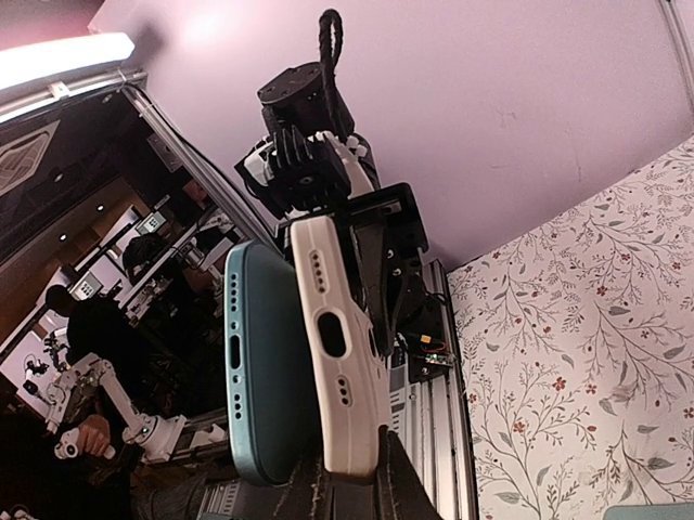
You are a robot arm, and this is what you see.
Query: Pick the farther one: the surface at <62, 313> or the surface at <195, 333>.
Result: surface at <195, 333>
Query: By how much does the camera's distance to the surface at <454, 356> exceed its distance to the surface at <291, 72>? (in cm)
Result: 27.8
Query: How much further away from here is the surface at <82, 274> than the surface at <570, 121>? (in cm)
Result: 223.0
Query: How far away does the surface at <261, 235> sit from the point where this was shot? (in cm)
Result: 79.7
